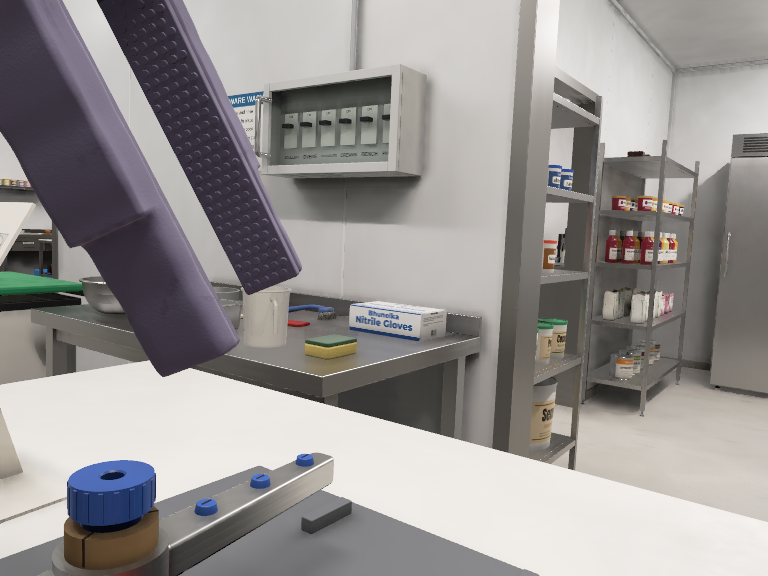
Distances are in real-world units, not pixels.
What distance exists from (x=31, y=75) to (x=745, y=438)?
170.03 inches

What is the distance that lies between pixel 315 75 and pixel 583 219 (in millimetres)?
2746

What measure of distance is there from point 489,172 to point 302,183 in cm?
62.6

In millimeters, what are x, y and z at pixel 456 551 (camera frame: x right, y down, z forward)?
(56, 203, 474)

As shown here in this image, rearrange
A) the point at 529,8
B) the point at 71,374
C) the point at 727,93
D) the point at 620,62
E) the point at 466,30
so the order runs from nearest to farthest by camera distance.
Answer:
the point at 71,374 → the point at 529,8 → the point at 466,30 → the point at 620,62 → the point at 727,93

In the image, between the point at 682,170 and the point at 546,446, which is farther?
the point at 682,170

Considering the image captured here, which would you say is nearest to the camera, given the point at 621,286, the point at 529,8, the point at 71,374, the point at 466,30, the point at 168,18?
the point at 168,18

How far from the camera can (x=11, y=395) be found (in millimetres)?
868

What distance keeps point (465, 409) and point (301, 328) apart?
0.47 meters

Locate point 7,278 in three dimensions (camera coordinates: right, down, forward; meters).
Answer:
(-1.176, -0.030, 1.921)

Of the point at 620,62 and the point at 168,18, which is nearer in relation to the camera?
the point at 168,18

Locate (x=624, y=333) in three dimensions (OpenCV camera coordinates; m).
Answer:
(2.010, 0.380, 5.142)

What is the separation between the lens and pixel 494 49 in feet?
4.87

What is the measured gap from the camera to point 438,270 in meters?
1.61

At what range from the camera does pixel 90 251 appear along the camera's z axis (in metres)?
0.17

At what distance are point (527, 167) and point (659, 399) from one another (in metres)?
3.68

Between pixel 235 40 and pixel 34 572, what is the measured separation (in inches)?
74.89

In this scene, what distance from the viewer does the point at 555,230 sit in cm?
641.6

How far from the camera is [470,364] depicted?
5.140 feet

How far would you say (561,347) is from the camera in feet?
9.27

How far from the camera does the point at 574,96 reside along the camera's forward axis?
385.1cm

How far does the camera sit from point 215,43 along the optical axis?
2.08m

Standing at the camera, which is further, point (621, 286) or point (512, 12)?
point (621, 286)
